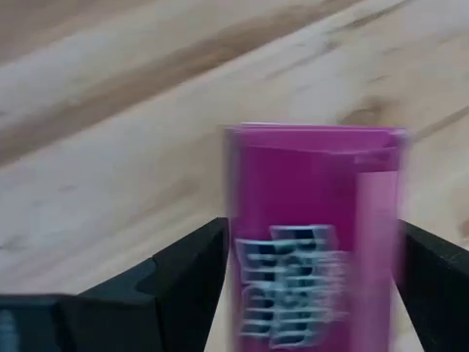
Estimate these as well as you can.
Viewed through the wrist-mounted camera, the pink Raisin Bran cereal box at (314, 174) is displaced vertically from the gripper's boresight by 0.028 m up.
